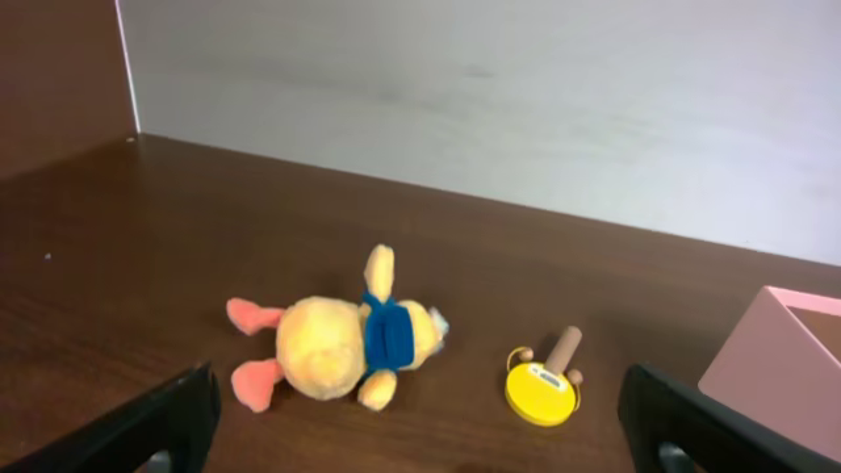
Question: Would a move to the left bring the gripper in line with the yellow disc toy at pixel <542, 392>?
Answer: Nope

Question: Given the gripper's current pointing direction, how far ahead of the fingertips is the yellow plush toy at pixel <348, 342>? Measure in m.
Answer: 0.144m

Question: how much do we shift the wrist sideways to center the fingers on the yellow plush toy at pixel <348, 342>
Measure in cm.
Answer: 4.6cm to the left

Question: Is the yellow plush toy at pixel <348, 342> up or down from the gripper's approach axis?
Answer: Down

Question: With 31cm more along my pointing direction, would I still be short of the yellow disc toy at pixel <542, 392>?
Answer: Nope

